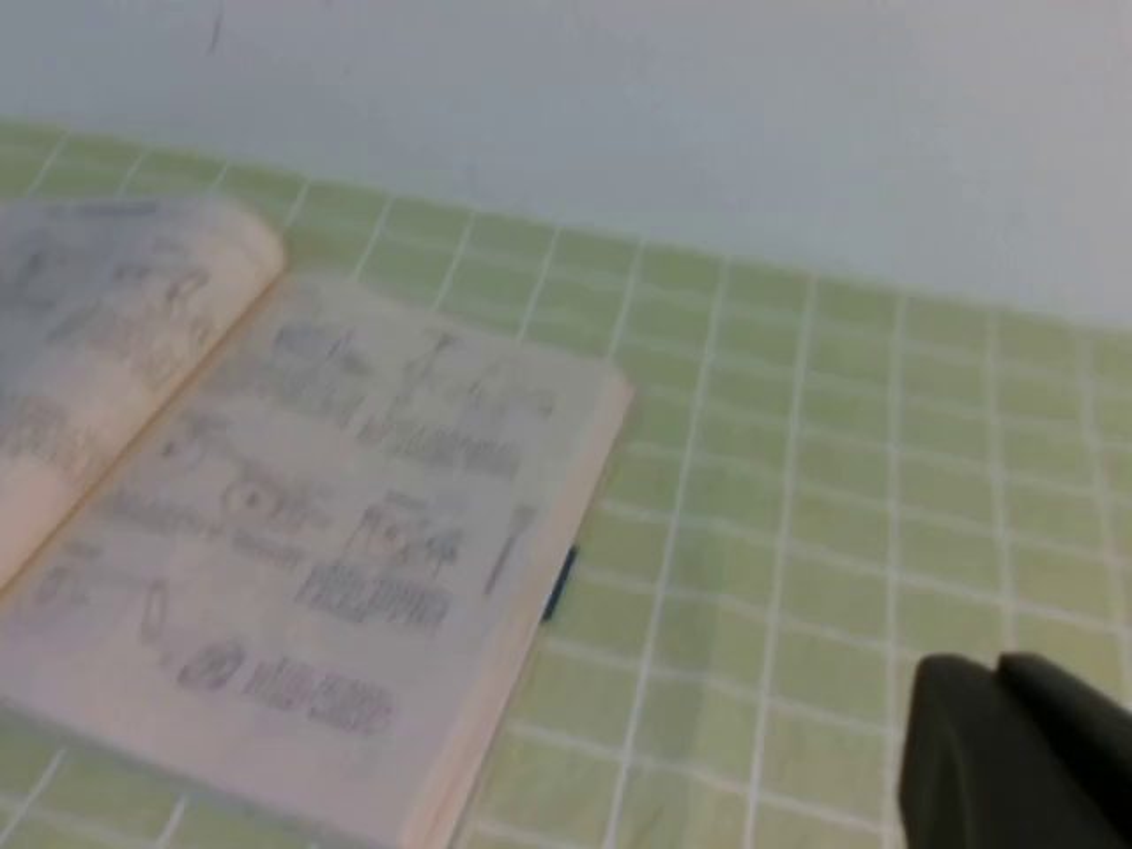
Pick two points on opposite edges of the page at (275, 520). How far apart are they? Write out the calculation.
Real span ~ 16.7 cm
Opposite edges: (137, 459), (499, 619)
Apparent span = sqrt((499 - 137)**2 + (619 - 459)**2) = 396 px
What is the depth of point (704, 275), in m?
0.600
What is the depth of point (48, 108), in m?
0.643
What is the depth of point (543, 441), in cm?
48.4
